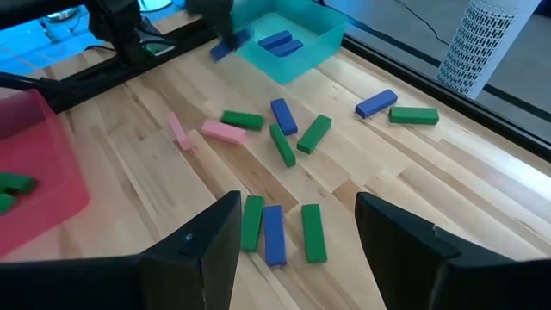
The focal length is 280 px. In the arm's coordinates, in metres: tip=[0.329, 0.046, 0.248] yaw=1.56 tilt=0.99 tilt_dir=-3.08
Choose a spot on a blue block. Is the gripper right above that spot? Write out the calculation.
Blue block: at (280, 108)
Where the gripper would land: (313, 305)
Offset right in the picture: about -0.039 m
Offset up in the picture: about 0.305 m
Picture right, in the arm's axes = (cos(yaw), sin(yaw)) = (cos(1.56), sin(1.56)) = (0.011, 1.000)
Picture up, in the arm's axes = (-sin(yaw), cos(yaw)) = (-1.000, 0.011)
Move = offset right * picture right + offset up * picture up = -0.039 * (0.011, 1.000) + 0.305 * (-1.000, 0.011) = (-0.305, -0.036) m
Goal = tip + move = (0.329, 0.046) + (-0.305, -0.036) = (0.024, 0.010) m
Distance to move = sqrt((-0.305)^2 + (-0.036)^2) = 0.307 m
Lined up (within 0.02 m)? 0.307 >= 0.02, so no
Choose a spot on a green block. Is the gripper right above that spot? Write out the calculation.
Green block: at (320, 126)
Where the gripper would land: (313, 305)
Offset right in the picture: about 0.027 m
Offset up in the picture: about 0.262 m
Picture right, in the arm's axes = (cos(yaw), sin(yaw)) = (cos(1.56), sin(1.56)) = (0.011, 1.000)
Picture up, in the arm's axes = (-sin(yaw), cos(yaw)) = (-1.000, 0.011)
Move = offset right * picture right + offset up * picture up = 0.027 * (0.011, 1.000) + 0.262 * (-1.000, 0.011) = (-0.262, 0.030) m
Goal = tip + move = (0.329, 0.046) + (-0.262, 0.030) = (0.067, 0.076) m
Distance to move = sqrt((-0.262)^2 + 0.030^2) = 0.264 m
Lined up (within 0.02 m)? 0.264 >= 0.02, so no
